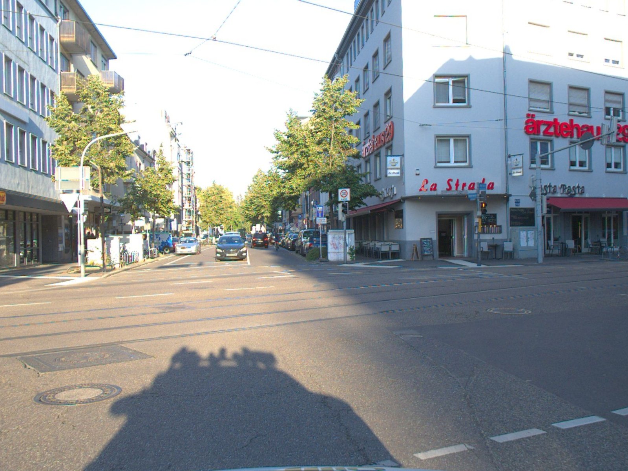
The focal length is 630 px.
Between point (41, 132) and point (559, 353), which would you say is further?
point (41, 132)

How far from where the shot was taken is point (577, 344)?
325 inches

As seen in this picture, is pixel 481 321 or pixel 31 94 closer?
pixel 481 321

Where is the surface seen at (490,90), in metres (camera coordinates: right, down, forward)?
(9.50, -7.46, 34.31)

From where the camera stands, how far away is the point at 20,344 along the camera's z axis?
27.9 ft

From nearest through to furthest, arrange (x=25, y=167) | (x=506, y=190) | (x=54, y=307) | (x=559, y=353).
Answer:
(x=559, y=353) → (x=54, y=307) → (x=25, y=167) → (x=506, y=190)

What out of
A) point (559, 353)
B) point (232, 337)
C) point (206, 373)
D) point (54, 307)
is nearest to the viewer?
point (206, 373)

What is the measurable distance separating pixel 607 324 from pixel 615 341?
1.49 m

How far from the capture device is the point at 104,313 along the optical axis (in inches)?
480

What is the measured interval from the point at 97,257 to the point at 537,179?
73.0 ft

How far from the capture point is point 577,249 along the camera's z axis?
38.4 m

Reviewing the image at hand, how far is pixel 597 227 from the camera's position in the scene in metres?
38.3

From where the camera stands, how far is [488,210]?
113ft

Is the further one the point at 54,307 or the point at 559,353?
the point at 54,307

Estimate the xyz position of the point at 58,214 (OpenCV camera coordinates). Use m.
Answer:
(-15.41, -1.21, 37.96)

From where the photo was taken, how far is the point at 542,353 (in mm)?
7796

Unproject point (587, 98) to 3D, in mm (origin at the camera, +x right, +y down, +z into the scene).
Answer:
(16381, -7787, 38184)

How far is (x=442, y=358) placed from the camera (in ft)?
24.6

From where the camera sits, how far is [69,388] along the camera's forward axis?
6.11 m

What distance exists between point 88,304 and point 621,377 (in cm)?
1081

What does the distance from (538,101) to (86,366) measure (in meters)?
34.0

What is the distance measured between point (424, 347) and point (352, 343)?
94 centimetres

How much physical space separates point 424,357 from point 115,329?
506cm
